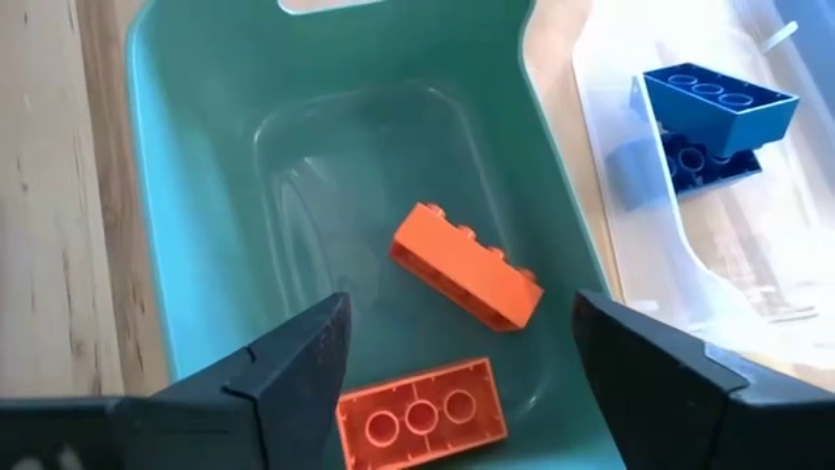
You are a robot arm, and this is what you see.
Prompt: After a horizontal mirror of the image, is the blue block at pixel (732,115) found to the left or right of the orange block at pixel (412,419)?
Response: left

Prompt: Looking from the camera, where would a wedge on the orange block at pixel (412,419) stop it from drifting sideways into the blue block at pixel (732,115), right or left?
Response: right

